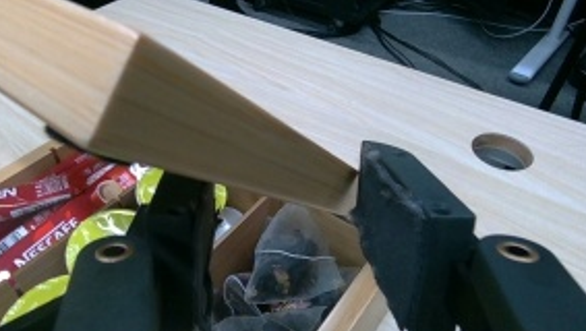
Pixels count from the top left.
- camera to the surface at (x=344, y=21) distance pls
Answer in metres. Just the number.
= 1.787
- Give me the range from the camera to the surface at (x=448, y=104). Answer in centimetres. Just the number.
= 46.8
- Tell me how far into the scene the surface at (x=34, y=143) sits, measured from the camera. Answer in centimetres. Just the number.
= 39.8
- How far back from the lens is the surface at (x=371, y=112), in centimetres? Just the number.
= 45.3
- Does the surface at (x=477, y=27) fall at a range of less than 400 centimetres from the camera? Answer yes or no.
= Yes
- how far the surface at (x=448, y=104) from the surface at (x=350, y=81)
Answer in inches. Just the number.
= 4.0
